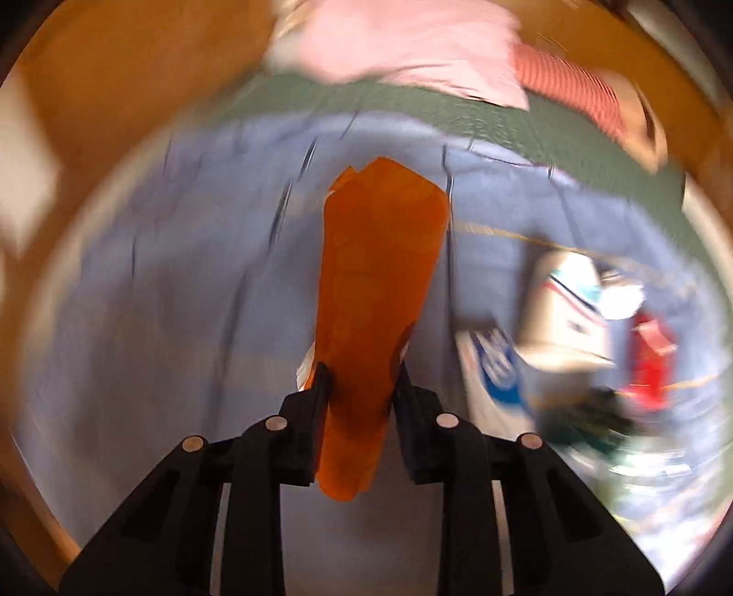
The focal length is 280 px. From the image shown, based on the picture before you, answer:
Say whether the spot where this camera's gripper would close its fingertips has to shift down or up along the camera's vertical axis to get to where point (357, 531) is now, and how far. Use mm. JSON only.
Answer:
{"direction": "down", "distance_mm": 109}

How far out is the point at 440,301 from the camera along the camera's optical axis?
0.675 feet

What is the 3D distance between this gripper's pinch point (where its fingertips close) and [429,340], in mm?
78

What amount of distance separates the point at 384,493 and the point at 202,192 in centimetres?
33.7

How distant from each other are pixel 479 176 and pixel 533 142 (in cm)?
19.4

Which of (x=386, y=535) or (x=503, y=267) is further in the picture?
(x=503, y=267)

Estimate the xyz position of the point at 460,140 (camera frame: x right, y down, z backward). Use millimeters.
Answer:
(127, -203, -309)

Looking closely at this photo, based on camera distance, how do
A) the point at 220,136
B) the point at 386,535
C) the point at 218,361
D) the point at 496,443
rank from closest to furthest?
the point at 496,443 → the point at 386,535 → the point at 218,361 → the point at 220,136

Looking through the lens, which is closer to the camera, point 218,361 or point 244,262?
point 218,361

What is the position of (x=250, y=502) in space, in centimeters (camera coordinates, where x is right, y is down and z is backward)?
(-2.4, 4.4, -4.6)

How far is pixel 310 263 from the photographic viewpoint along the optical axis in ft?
0.714

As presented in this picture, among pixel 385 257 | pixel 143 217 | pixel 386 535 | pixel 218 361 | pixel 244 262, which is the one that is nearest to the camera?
pixel 385 257

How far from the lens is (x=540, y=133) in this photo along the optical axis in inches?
14.23

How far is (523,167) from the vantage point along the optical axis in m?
0.292

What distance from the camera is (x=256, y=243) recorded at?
0.228 m

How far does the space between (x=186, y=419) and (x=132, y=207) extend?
29.8 centimetres

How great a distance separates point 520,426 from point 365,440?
0.398 feet

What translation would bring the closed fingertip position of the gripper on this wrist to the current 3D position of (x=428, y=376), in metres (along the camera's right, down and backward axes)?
(0.042, 0.016, -0.050)

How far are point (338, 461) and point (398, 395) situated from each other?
1.70 inches

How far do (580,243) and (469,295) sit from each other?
166 millimetres

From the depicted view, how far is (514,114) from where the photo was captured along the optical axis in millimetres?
391

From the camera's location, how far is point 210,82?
0.383m

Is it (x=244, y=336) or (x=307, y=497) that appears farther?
(x=244, y=336)

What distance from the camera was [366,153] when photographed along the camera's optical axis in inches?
11.45

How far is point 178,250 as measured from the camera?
229 mm

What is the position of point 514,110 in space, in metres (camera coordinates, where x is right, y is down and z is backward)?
(0.297, -0.367, -0.402)

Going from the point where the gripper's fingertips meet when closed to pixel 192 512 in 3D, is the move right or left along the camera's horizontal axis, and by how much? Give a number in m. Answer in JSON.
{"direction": "left", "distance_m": 0.040}
